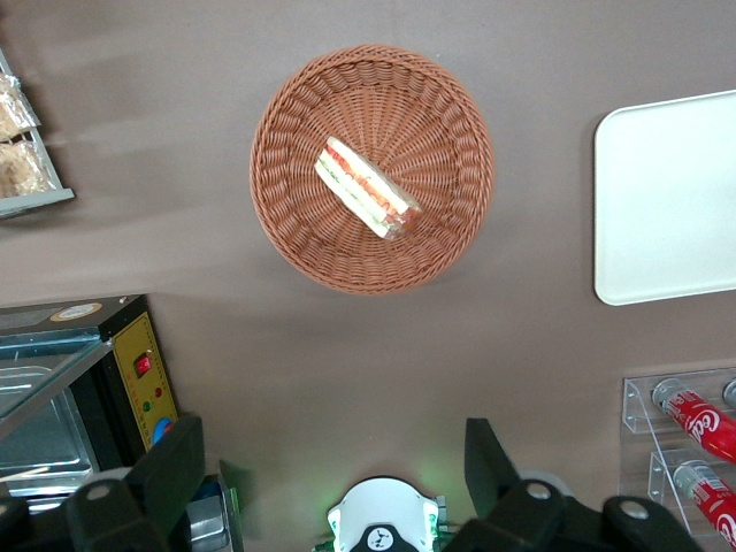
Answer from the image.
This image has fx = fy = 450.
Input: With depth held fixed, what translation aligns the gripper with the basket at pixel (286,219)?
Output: The in-plane displacement between the gripper axis and the basket at pixel (286,219) amounts to 95 millimetres left and 63 millimetres up.
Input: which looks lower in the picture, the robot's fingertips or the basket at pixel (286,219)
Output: The robot's fingertips are lower in the picture.
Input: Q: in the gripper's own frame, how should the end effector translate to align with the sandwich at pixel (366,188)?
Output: Relative to where the gripper currently aims, the sandwich at pixel (366,188) lies 9 millimetres right and 100 millimetres up.
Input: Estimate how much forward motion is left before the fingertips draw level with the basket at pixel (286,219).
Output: The approach-axis offset between the TCP and the basket at pixel (286,219) is 435 millimetres.
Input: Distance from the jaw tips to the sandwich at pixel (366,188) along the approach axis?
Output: The axial distance from the jaws to the sandwich at pixel (366,188) is 356 millimetres.
